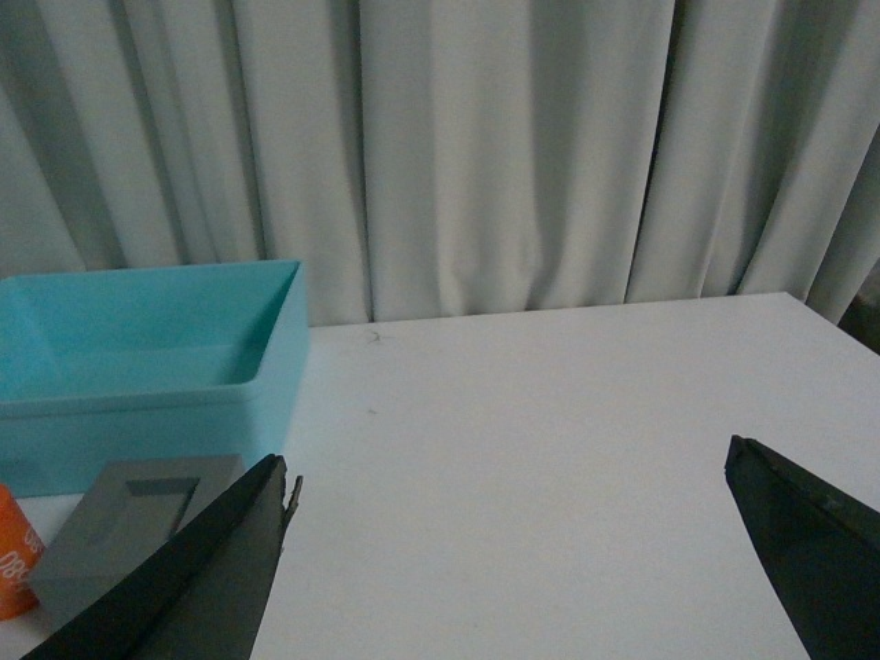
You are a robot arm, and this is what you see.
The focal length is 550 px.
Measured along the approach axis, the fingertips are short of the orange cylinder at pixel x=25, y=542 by 0.165 meters.
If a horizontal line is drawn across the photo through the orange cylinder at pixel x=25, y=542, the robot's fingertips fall above it.
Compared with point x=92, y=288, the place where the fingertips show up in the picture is lower.
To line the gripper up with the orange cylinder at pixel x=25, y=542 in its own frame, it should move 0.283 meters to the left and 0.227 meters down.
